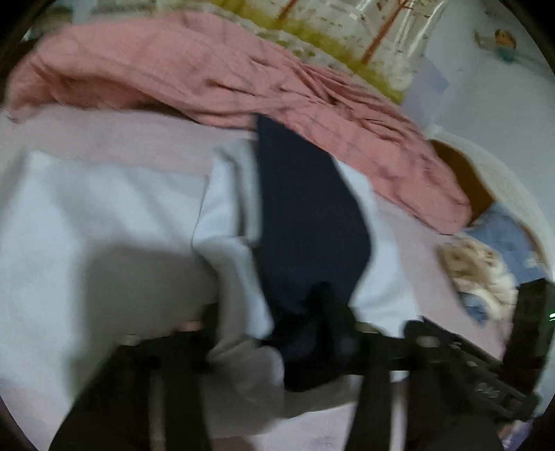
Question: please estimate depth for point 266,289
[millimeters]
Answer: 111 millimeters

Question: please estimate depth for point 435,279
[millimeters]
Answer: 362 millimeters

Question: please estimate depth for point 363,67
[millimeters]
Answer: 784 millimeters

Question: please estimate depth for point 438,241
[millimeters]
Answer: 565 millimeters

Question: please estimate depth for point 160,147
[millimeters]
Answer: 240 millimeters

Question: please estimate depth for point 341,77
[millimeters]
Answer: 528 millimeters

